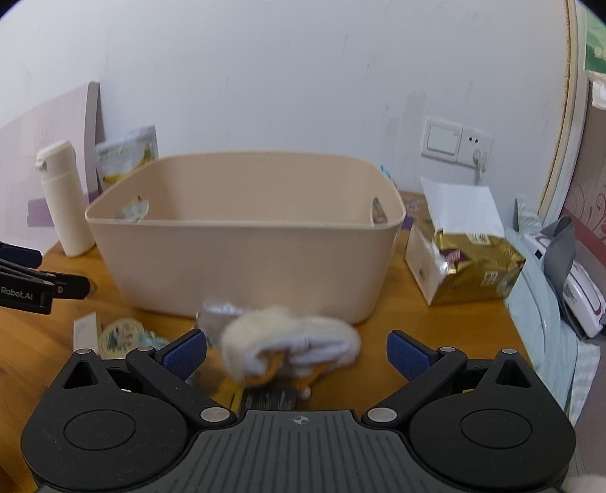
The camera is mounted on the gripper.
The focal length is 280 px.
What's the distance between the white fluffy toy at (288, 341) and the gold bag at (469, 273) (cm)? 21.5 cm
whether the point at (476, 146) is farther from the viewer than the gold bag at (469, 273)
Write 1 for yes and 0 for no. 1
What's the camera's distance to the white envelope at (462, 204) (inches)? 12.6 in
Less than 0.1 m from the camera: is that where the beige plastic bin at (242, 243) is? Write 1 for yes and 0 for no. 0
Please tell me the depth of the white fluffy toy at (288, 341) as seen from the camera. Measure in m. 0.176 m
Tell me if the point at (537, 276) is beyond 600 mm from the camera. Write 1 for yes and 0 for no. 0
